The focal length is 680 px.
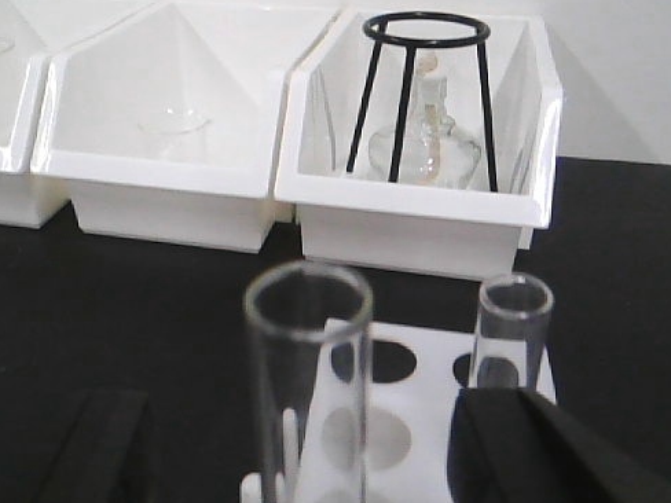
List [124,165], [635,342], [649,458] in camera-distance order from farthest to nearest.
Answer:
[124,165] > [635,342] > [649,458]

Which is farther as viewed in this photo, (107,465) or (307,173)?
(307,173)

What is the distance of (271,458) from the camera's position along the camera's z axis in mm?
113

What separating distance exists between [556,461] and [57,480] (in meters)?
0.065

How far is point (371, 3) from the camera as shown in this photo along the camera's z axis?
55.7 cm

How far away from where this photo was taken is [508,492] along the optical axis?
0.279 feet

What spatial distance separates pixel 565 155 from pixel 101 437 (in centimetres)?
55.8

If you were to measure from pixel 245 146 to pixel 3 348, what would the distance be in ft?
1.001

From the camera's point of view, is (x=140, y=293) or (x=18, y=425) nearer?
(x=18, y=425)

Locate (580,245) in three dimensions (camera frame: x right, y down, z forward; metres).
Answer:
(0.163, -0.004, 0.463)

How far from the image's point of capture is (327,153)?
1.574ft

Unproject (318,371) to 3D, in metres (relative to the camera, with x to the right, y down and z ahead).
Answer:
(-0.002, 0.016, 0.091)

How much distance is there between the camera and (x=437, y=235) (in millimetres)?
403

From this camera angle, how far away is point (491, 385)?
0.515ft

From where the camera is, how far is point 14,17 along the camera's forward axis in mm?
593

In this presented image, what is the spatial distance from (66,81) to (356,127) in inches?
8.11

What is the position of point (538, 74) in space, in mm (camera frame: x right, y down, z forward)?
(121, -106, 415)

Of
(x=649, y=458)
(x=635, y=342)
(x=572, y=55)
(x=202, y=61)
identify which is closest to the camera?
(x=649, y=458)

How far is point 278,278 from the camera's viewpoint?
101mm

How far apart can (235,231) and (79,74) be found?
147mm

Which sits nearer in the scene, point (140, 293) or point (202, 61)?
point (140, 293)

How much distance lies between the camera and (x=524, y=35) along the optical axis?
0.524 meters
